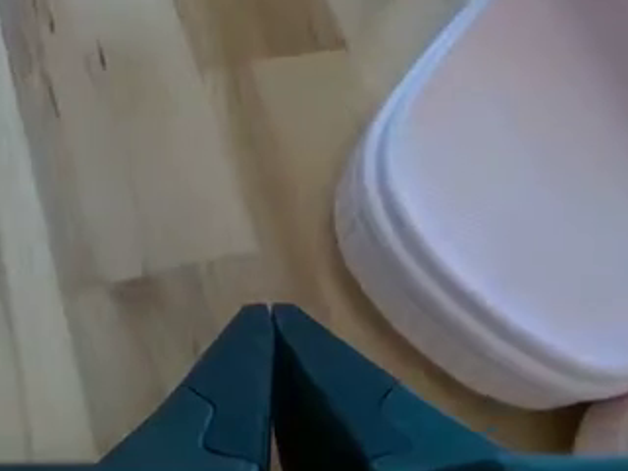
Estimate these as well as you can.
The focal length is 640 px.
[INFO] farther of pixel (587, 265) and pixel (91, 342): pixel (587, 265)
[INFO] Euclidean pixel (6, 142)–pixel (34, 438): 6.4cm
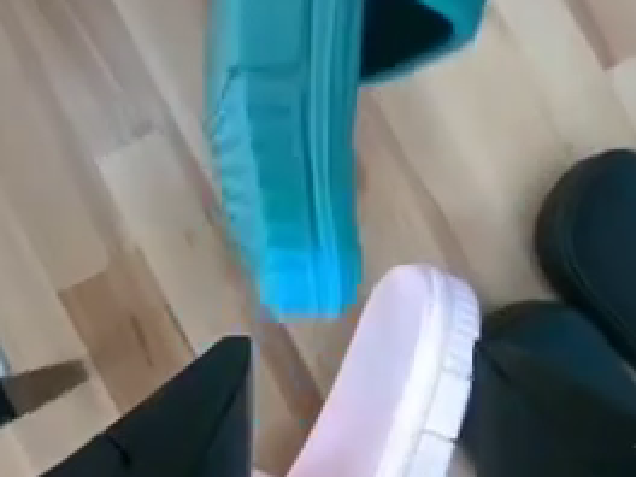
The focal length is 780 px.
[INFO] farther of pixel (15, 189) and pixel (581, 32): pixel (581, 32)
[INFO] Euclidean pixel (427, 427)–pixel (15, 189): 22.2cm
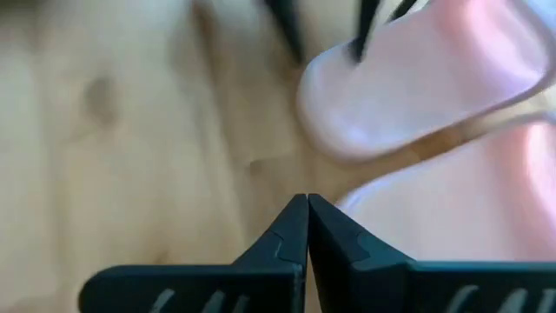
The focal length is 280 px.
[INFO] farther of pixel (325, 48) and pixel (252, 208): pixel (325, 48)
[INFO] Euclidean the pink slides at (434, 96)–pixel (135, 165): 20.4cm
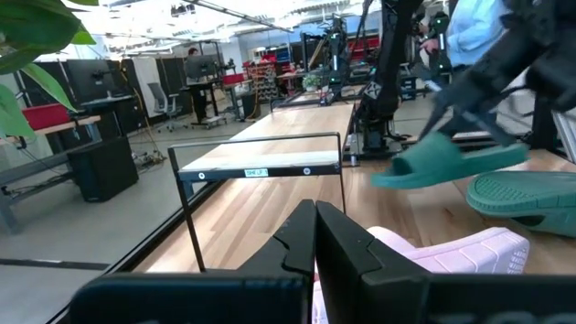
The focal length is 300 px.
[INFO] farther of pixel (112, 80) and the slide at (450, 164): pixel (112, 80)
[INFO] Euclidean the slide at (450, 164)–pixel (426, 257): 25.8cm
